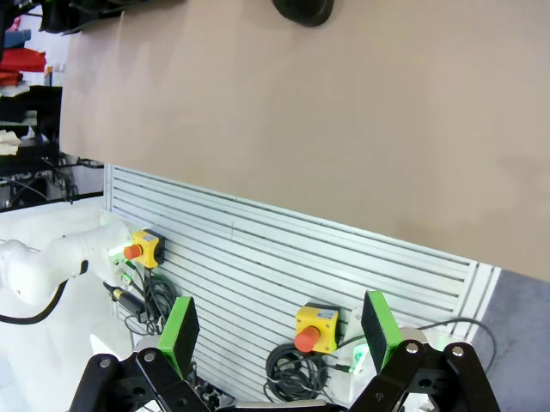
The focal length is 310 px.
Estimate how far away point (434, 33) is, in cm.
30.2
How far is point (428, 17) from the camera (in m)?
0.300
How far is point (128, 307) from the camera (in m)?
0.884
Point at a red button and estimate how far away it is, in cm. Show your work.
Location: (306, 339)
Edges: (297, 349), (317, 329)
Span in the image = sqrt((317 - 297)**2 + (349 - 329)**2) = 28 px
Real span ~ 4.9 cm
Depth = focal length * real span / span in the image = 310 * 4.9 / 28 = 54.2 cm
